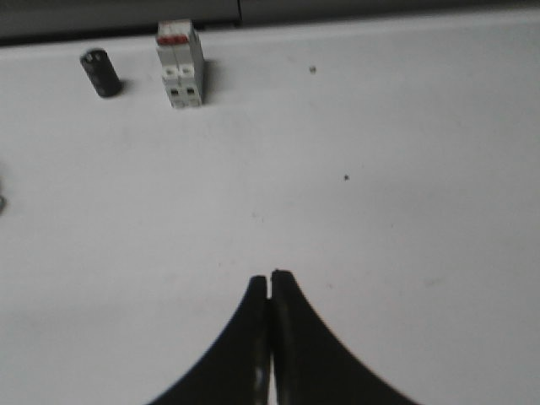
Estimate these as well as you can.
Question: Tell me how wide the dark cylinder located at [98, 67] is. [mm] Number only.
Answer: 28

